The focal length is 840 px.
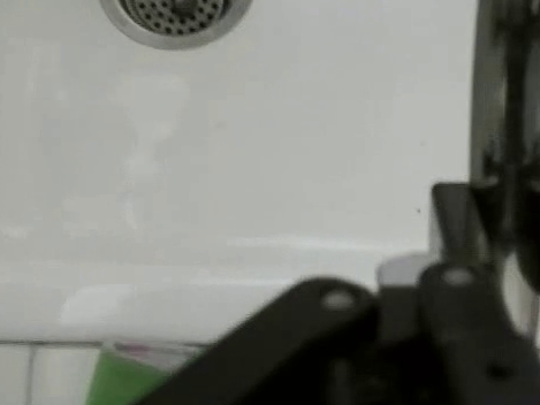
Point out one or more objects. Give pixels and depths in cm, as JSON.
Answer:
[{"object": "sink", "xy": [333, 113], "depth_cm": 58.7}]

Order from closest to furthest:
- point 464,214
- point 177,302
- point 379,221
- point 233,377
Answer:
1. point 233,377
2. point 464,214
3. point 177,302
4. point 379,221

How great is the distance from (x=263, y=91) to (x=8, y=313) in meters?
0.279

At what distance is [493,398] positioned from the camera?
0.303ft

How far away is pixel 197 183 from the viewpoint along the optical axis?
1.913ft

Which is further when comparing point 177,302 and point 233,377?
point 177,302

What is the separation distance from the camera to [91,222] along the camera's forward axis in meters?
0.578

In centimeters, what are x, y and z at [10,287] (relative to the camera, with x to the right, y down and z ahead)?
(-10.7, 3.5, 36.9)

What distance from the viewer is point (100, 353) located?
34.8 cm

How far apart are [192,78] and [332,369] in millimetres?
500

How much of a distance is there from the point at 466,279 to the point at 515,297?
4.2 cm

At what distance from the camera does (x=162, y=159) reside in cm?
58.7

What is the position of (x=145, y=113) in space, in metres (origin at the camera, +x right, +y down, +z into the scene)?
(-0.085, -0.062, 0.593)

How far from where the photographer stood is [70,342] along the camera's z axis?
1.194 ft

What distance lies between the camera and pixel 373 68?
0.590 m

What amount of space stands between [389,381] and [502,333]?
23 mm

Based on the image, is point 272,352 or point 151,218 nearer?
point 272,352

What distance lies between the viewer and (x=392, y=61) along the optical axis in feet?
1.935
